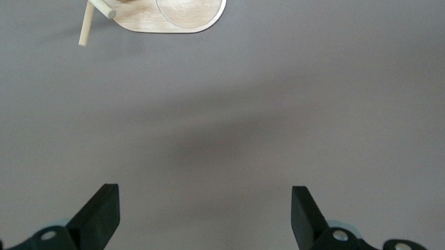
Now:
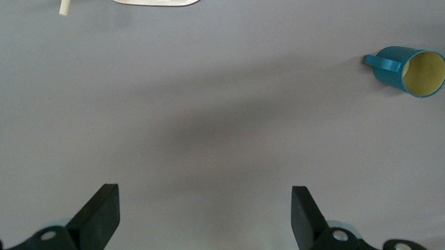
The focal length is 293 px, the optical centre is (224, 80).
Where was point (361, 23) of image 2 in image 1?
[368, 45]
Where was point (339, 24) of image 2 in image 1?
[346, 47]
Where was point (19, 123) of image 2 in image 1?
[31, 151]
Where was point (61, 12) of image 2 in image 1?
[80, 43]
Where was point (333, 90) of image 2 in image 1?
[343, 112]
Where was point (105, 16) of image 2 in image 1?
[118, 44]
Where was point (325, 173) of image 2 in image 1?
[338, 196]
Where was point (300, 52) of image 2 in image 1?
[309, 75]
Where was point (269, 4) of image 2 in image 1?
[277, 30]
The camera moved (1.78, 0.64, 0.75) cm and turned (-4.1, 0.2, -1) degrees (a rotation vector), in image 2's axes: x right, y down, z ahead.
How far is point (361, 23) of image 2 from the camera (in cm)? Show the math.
In image 1: (368, 45)
Lens distortion: small
With the camera's turn undone = (368, 45) rotated by (4.1, -0.2, 1) degrees = (369, 26)
Shift in x = 369 − 361 = 8 px, too small to triangulate
Depth ≈ 55.1 cm
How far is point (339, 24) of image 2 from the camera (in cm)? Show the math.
In image 1: (346, 47)
Lens distortion: small
With the camera's turn undone = (346, 47) rotated by (4.1, -0.2, 1) degrees = (347, 28)
Shift in x = 347 − 339 = 8 px, too small to triangulate
Depth ≈ 54.9 cm
